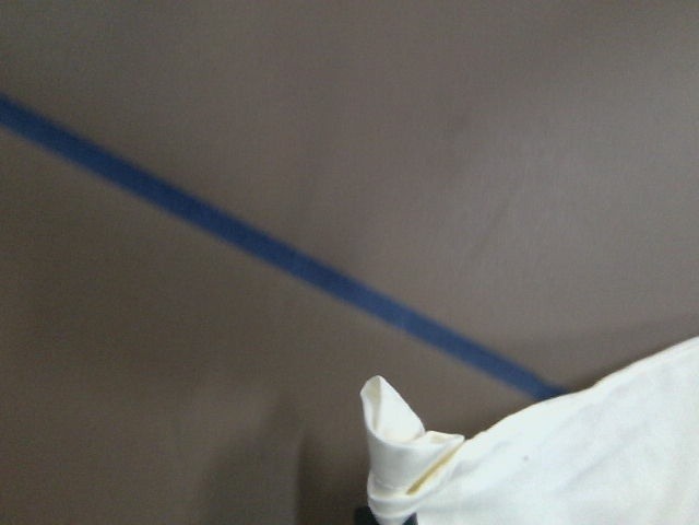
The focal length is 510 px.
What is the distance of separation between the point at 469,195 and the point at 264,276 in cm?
9.5

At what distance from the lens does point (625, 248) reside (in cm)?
24.1

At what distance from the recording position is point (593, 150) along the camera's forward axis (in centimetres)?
24.2

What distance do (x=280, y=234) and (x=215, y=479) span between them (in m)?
0.10

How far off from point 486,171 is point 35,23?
18.8cm

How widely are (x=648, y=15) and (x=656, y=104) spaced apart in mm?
47

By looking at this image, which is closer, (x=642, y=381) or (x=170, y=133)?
(x=170, y=133)

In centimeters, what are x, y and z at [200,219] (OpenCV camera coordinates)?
(-5.8, -1.8, 19.6)

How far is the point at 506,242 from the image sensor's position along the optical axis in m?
0.23

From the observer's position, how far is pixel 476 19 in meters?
0.23

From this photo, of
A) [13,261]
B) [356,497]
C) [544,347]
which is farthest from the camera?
[544,347]

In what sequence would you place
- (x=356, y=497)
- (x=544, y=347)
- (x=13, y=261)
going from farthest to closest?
(x=544, y=347), (x=356, y=497), (x=13, y=261)

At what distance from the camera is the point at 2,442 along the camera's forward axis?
0.17m

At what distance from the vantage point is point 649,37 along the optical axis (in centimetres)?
25.8

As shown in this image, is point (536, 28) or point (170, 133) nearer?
point (170, 133)

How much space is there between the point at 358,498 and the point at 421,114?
16.2 centimetres

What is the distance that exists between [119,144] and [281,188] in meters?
0.06

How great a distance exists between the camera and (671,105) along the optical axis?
0.26m

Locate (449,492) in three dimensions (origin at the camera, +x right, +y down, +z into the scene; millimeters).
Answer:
(40, 91, 205)

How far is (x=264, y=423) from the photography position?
0.20 metres

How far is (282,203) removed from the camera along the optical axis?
0.20 m

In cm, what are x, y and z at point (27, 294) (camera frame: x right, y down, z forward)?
(-11.5, 1.0, 18.0)

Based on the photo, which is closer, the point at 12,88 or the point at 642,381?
the point at 12,88
